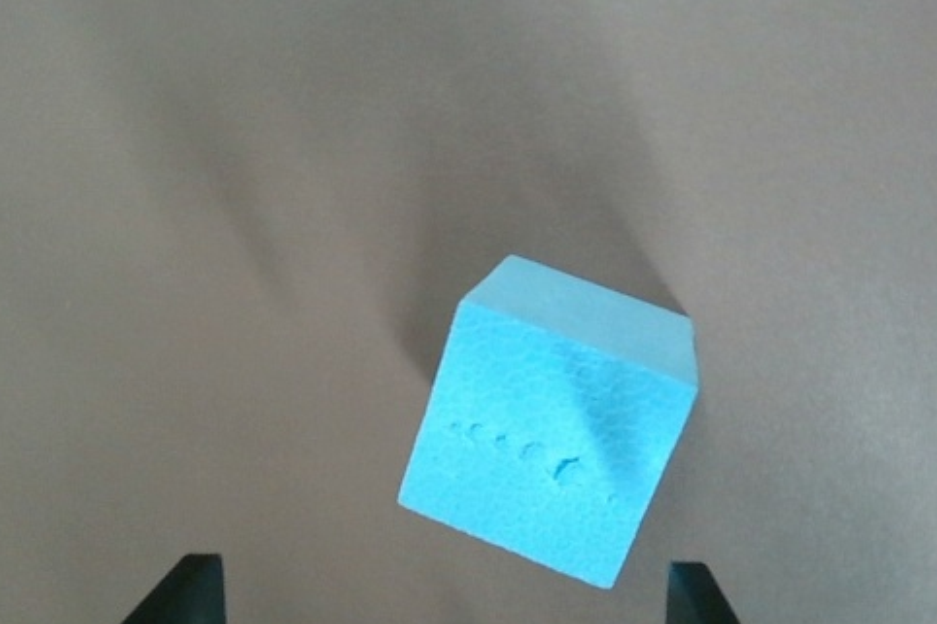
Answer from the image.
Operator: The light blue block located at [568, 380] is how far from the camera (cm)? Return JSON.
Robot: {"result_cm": 17.8}
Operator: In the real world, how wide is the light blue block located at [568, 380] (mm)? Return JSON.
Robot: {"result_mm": 59}
